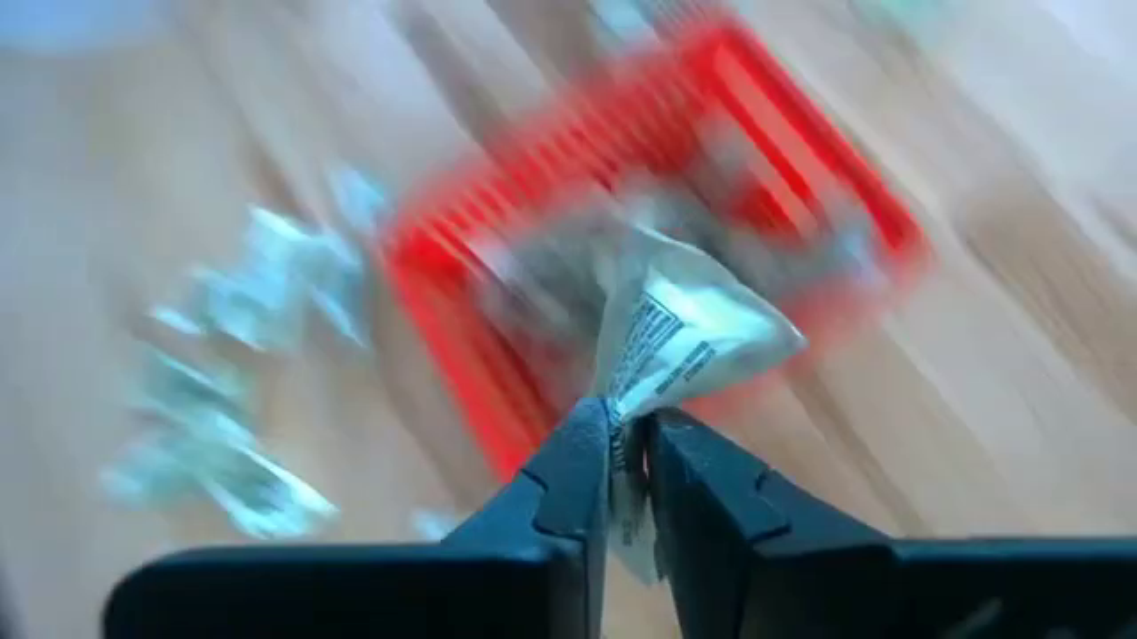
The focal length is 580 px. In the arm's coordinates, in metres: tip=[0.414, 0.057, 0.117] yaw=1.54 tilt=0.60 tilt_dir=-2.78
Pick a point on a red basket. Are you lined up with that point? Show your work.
Red basket: pixel (533, 240)
Where the gripper would land if lowered straight down: (683, 425)
Offset right in the image ≈ -0.054 m
Offset up in the image ≈ 0.073 m
Image right, in the arm's axes = (cos(yaw), sin(yaw)) = (cos(1.54), sin(1.54)) = (0.031, 1.000)
Image up, in the arm's axes = (-sin(yaw), cos(yaw)) = (-1.000, 0.031)
Move = offset right · image right + offset up · image up = -0.054 · (0.031, 1.000) + 0.073 · (-1.000, 0.031) = (-0.075, -0.052) m
New position = tip + move = (0.414, 0.057) + (-0.075, -0.052) = (0.339, 0.005) m
Length of the move = √((-0.075)² + (-0.052)²) = 0.091 m
Lined up (within 0.02 m)? 0.091 ≥ 0.02, so no
